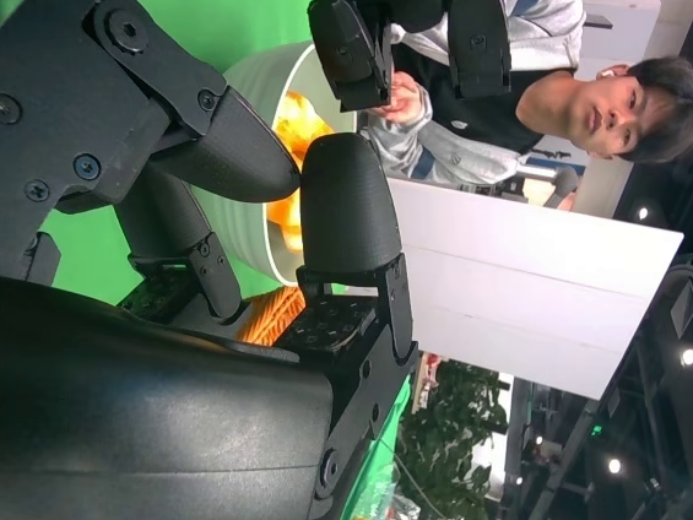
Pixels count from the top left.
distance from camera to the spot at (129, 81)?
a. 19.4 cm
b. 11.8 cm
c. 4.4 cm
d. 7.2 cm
d
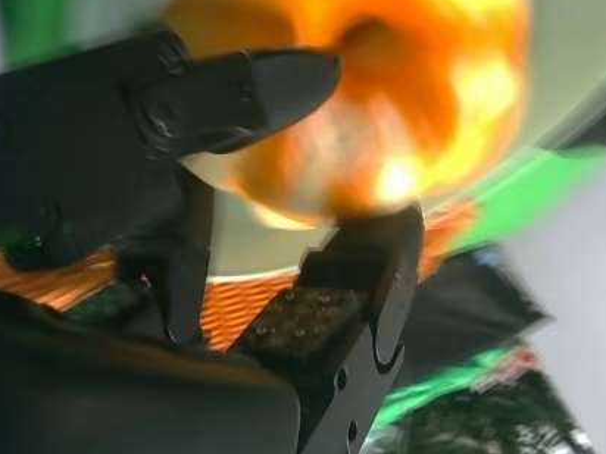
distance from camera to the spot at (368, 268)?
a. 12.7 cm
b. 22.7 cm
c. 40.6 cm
a
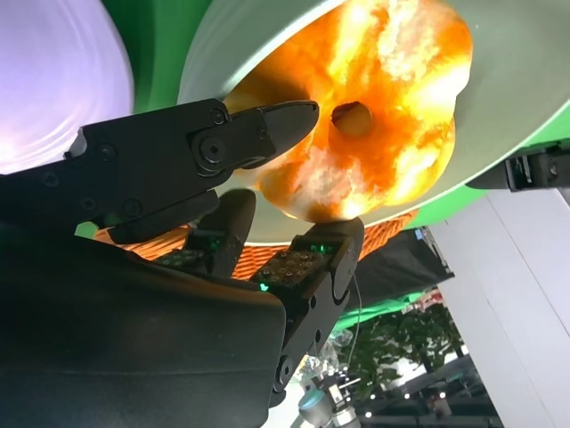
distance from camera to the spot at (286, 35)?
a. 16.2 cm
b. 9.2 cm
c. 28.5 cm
b
